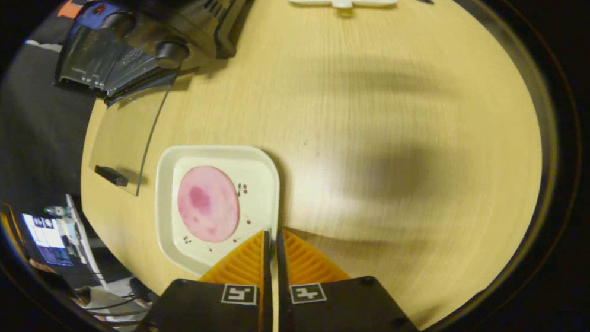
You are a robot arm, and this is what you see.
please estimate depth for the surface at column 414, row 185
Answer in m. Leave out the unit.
0.127
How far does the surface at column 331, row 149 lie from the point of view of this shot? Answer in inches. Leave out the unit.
5.8
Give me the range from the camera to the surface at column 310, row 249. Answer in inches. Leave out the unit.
4.6
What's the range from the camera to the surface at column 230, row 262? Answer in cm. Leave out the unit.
9.6
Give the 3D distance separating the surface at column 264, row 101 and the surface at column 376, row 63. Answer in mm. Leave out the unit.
119
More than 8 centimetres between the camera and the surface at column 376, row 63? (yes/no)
Yes.
